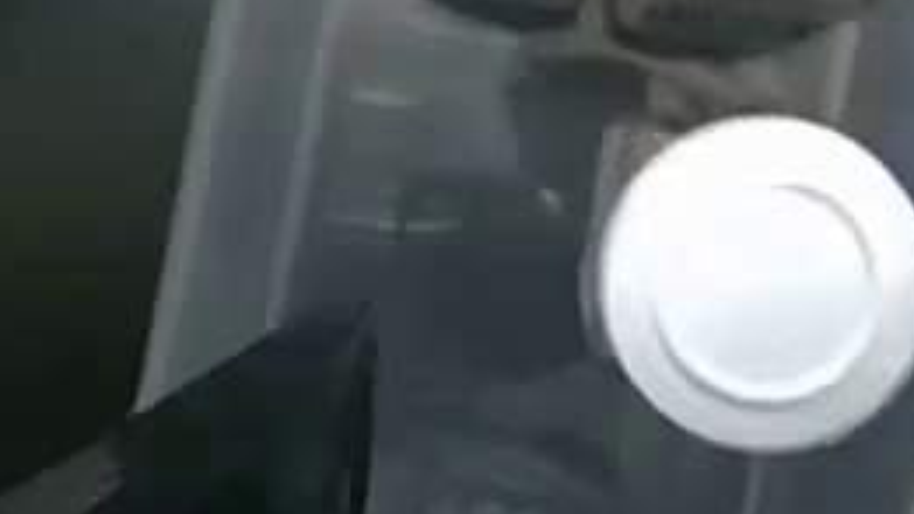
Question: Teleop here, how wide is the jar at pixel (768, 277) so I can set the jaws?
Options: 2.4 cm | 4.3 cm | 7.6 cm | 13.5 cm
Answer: 4.3 cm

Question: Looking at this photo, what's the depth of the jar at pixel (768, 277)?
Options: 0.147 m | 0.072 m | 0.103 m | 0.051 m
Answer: 0.147 m

